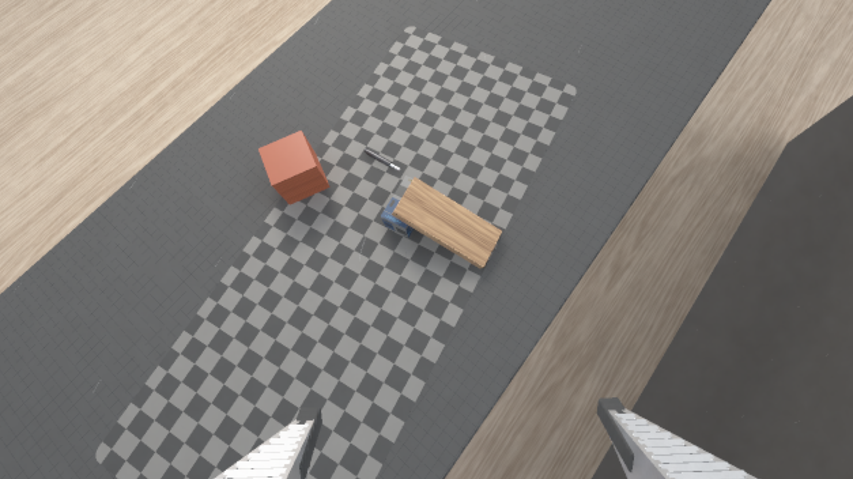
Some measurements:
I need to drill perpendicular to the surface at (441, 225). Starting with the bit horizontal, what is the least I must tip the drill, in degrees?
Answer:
71
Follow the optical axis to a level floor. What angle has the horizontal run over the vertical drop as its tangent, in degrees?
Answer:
19
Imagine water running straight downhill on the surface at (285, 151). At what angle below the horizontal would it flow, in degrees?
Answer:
0
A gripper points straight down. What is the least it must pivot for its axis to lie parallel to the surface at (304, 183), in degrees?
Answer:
0
